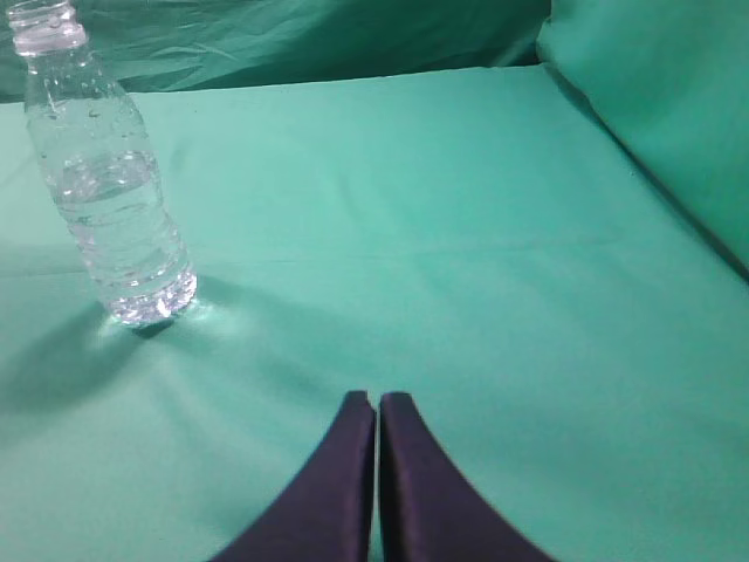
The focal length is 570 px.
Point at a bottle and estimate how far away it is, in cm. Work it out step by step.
Position in the image: (95, 155)
Edge pixels: (44, 177), (148, 142)
Size in the image = √((148 − 44)² + (177 − 142)²) = 110 px
Real size ≈ 5.2 cm
Depth = focal length × real size / size in the image = 570 × 5.2 / 110 = 26.9 cm
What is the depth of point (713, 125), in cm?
35.1
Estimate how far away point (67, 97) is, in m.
0.263
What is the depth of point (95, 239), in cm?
29.5
